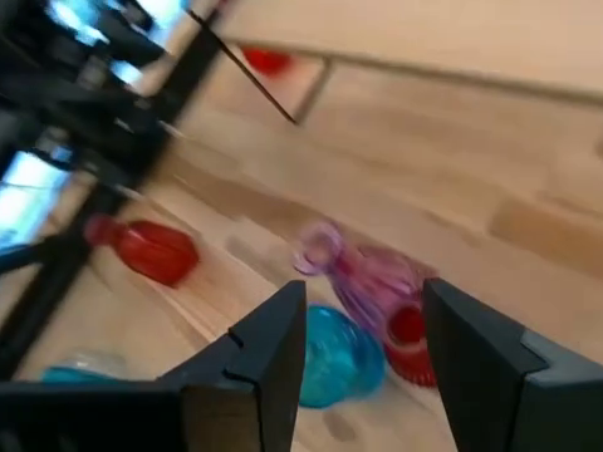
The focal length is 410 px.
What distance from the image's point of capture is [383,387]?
0.325 m

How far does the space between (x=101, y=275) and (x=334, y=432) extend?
15.82 inches

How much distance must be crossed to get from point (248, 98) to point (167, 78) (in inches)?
6.36

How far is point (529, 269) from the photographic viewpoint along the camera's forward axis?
0.299 m

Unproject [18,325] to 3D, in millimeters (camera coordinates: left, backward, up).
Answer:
(407, -608, -144)

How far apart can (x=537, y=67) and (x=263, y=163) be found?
0.335 meters

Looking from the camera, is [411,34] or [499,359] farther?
[411,34]

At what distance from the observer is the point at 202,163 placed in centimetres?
54.9

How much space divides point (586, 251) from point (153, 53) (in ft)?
1.274

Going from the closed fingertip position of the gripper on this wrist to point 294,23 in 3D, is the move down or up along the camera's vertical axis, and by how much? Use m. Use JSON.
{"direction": "up", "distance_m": 0.175}

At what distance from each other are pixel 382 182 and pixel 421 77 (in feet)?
0.514

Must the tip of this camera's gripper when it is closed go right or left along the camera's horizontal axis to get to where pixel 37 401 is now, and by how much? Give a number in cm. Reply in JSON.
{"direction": "left", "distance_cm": 4.0}

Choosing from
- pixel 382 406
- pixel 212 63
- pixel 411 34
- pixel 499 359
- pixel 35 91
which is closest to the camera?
pixel 499 359

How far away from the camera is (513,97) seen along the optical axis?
1.161 ft

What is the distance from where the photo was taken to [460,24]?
0.763 ft

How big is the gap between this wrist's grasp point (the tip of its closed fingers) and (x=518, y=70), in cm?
16.7

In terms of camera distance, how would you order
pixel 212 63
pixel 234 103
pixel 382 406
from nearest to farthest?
pixel 382 406, pixel 234 103, pixel 212 63

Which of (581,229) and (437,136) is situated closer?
(581,229)

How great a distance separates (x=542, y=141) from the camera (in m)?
0.327

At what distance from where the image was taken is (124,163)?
590 millimetres

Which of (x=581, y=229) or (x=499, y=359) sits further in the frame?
(x=581, y=229)

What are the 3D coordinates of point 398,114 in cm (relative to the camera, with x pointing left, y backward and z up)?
(-10.1, -41.2, 11.4)

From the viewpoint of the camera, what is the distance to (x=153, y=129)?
23.60 inches

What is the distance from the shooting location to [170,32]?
0.688m

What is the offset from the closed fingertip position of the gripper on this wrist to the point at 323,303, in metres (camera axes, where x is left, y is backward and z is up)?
(-0.004, -0.273, -0.054)

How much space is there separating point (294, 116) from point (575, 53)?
1.098 ft

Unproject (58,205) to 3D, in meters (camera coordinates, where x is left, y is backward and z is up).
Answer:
(0.400, -0.694, 0.034)
